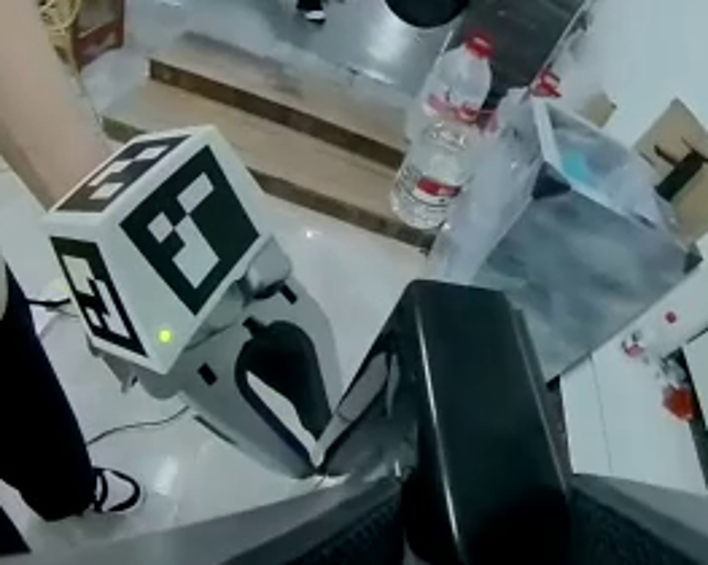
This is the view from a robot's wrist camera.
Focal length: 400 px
Compared with the spot at pixel (668,184), is the spot at pixel (590,447) closer to the camera?
A. No
B. Yes
A
What depth would a depth sensor at the camera report for the spot at pixel (227,542)?
A. 0.040 m
B. 0.077 m
B
Check: the spot at pixel (561,205) nearer than 0.4 m to camera?
A. Yes
B. No
B
Depth-wise, how much farther is the spot at pixel (625,127) than the spot at pixel (580,429)?
A. 0.127 m
B. 0.664 m
C. 0.220 m
D. 0.382 m
C
Distance of the spot at pixel (448,340) from the lens?
A. 0.212 m
B. 0.118 m
C. 0.036 m
D. 0.065 m
B
Give an estimate of the distance between the spot at pixel (625,127) and the spot at pixel (668,184).
A. 0.292 m
B. 0.137 m
C. 0.625 m
C
